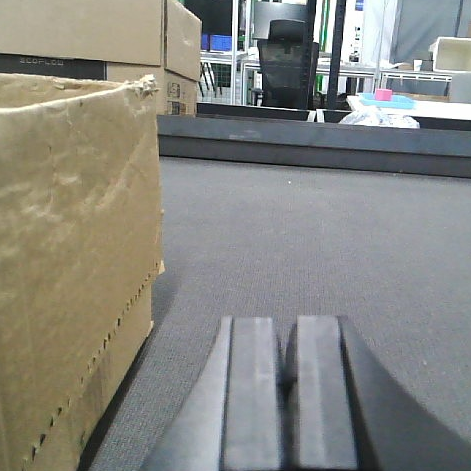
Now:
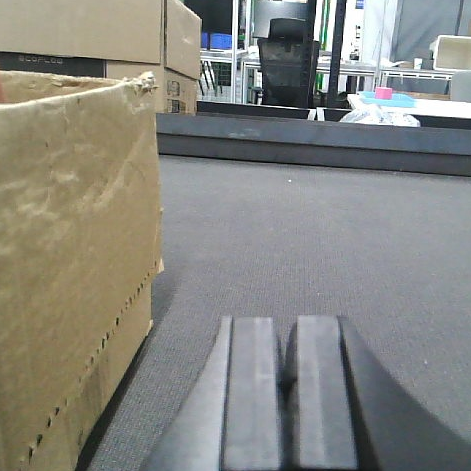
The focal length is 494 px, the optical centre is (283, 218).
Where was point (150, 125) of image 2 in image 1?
[151, 127]
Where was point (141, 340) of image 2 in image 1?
[142, 341]
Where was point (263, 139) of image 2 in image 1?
[263, 141]
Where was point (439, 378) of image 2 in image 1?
[438, 378]
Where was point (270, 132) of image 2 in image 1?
[270, 134]
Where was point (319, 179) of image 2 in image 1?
[319, 180]
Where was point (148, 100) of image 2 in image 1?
[149, 103]
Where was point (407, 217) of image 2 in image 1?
[406, 218]
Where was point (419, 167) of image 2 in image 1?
[418, 168]
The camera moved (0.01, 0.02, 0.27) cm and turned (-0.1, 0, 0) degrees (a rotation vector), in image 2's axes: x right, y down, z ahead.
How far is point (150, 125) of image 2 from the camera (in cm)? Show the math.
In image 1: (151, 127)
Lens distortion: small
Corrected for the turn = (151, 127) rotated by (0.1, 0, 0) degrees = (151, 126)
Shift in x = 151 − 150 = 1 px, too small to triangulate
Estimated depth ≈ 34.4 cm
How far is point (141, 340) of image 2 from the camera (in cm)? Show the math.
In image 1: (142, 341)
Lens distortion: small
Corrected for the turn = (142, 341) rotated by (0.1, 0, 0) degrees = (142, 340)
Shift in x = 142 − 141 = 1 px, too small to triangulate
Estimated depth ≈ 42.1 cm
